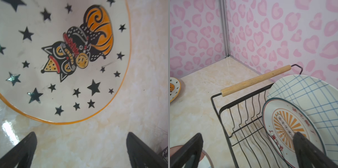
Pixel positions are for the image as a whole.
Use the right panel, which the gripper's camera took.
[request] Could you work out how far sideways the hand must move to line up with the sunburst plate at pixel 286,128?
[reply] right by 12.0 cm
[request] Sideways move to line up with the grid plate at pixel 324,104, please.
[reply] right by 17.0 cm
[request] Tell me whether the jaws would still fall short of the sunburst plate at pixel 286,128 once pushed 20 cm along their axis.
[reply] no
